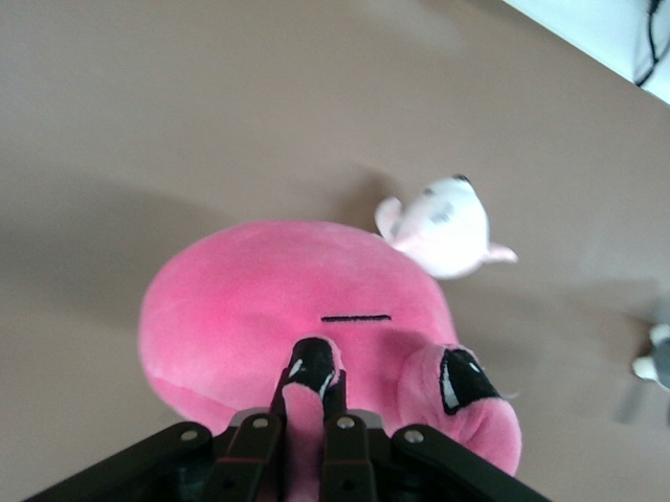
> Where along the depth axis is the pink toy at column 272, row 303, counting from the camera? Roughly is fine.
7 inches
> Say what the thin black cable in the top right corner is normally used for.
Carrying power or data
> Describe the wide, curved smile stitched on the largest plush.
It's not curved; it's a short straight line
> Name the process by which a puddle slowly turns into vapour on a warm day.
Evaporation
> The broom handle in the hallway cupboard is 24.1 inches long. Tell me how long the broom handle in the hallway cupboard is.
The broom handle is 24.1 inches long.
> If you stretched a string from the pink toy at column 272, row 303 straight to point column 375, row 458, how long would it be? Roughly is fine.
3 inches
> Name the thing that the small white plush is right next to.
The big pink plush toy
> From the camera's point of view, is point column 271, row 303 or point column 375, row 458 farther away?
Point column 271, row 303
